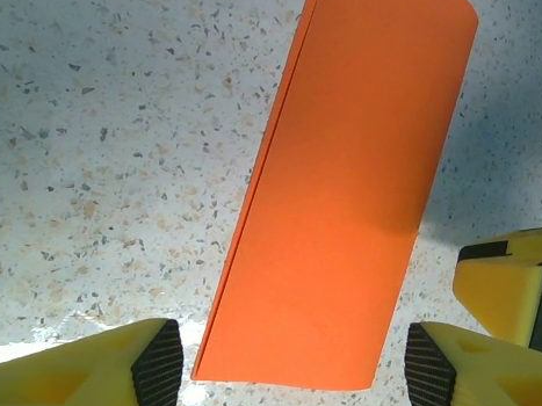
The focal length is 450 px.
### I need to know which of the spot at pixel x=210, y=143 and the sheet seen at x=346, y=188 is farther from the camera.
the sheet seen at x=346, y=188

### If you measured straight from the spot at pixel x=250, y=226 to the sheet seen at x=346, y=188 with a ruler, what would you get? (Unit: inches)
around 2 inches

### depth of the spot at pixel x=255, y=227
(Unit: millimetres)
around 180 millimetres

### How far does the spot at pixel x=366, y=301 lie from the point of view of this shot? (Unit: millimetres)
around 217 millimetres

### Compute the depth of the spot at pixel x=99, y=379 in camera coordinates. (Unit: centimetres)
around 7 centimetres

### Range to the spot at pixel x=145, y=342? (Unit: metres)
around 0.08 metres

